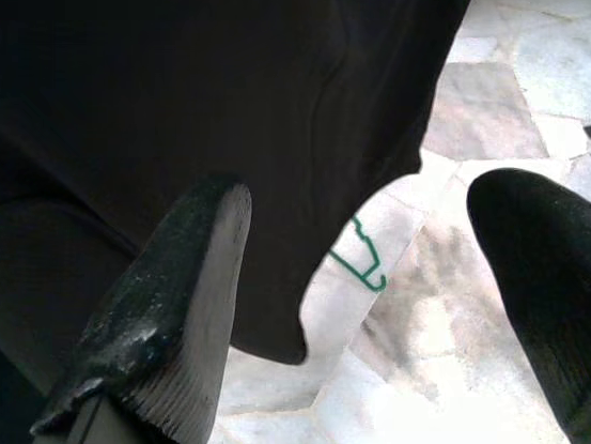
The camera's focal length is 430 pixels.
<question>Could you tell me how far apart pixel 460,239 and pixel 297,378 really are?</question>
<answer>13.3 inches</answer>
<question>Pixel 460,239 further away than pixel 589,320? (Y/N)</question>
<answer>Y</answer>
<question>Depth reading at pixel 438,154?</question>
<answer>29.9 inches</answer>
<question>From the camera's point of view, which is nearer: pixel 448,148 or pixel 297,378?</question>
<answer>Pixel 297,378</answer>
<question>Camera-to-pixel 477,188 range?</question>
<answer>3.8 inches</answer>
<question>depth from camera for pixel 363,317</question>
<answer>26.3 inches</answer>
<question>Measure how far pixel 363,317 and pixel 438,154 are from each other.</question>
<answer>12.5 inches</answer>
